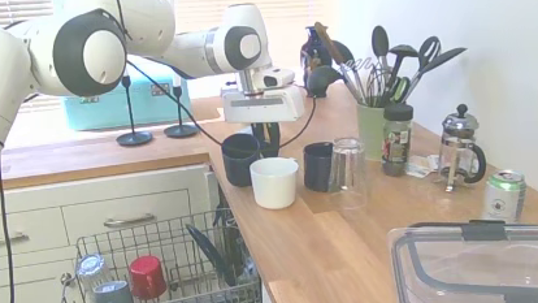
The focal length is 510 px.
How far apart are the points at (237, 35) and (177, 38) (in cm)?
13.1
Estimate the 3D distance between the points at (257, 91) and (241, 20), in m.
0.157
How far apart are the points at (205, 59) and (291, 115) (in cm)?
21.7
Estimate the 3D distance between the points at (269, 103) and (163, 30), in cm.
35.6
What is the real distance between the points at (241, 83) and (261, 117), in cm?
9.0
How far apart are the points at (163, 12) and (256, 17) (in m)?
0.299
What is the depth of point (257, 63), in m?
1.062
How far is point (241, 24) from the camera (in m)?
1.007
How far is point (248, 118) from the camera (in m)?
1.146
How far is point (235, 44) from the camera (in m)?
0.969
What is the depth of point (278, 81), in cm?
104.3
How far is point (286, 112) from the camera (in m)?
1.078
